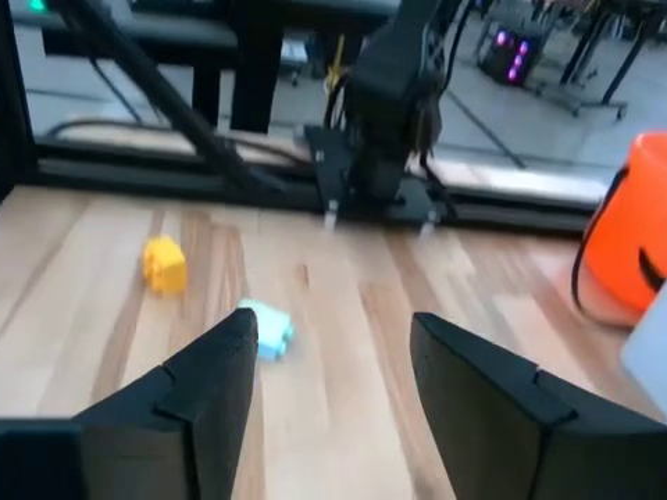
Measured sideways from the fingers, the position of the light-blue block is 0.024 metres to the left.
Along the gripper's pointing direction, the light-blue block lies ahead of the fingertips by 0.195 metres.
